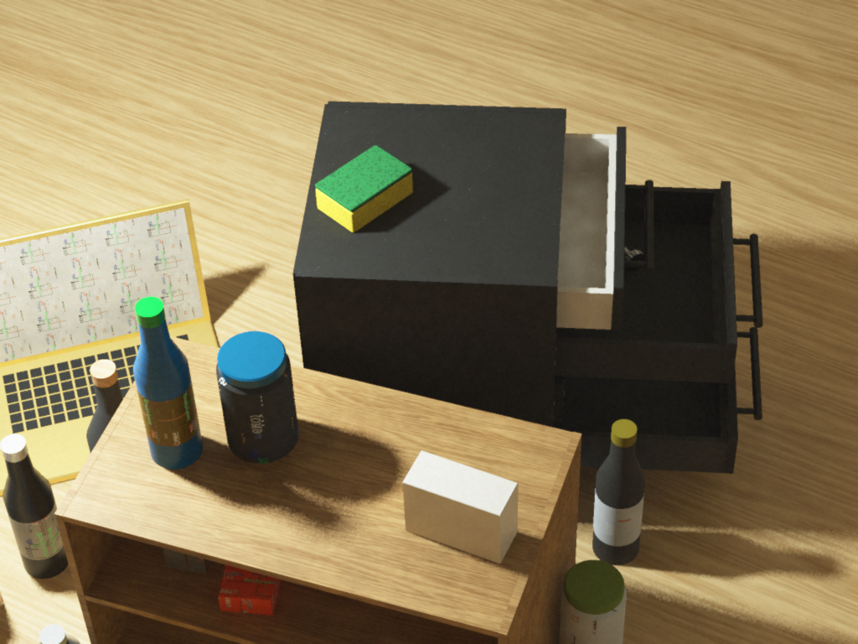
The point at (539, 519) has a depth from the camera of 6.7 feet.
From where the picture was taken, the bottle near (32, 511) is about 7.5 feet away.
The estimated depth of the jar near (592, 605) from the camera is 7.0 feet.
